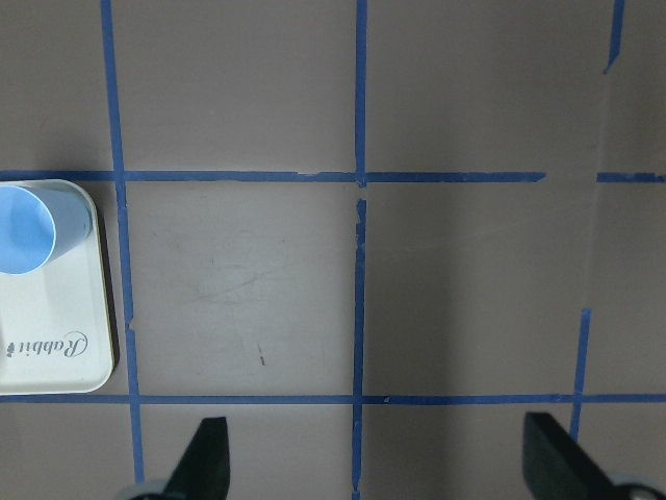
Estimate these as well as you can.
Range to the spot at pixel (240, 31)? roughly 46.0 cm
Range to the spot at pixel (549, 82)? roughly 47.1 cm
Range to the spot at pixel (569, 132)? roughly 48.0 cm
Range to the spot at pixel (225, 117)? roughly 47.4 cm
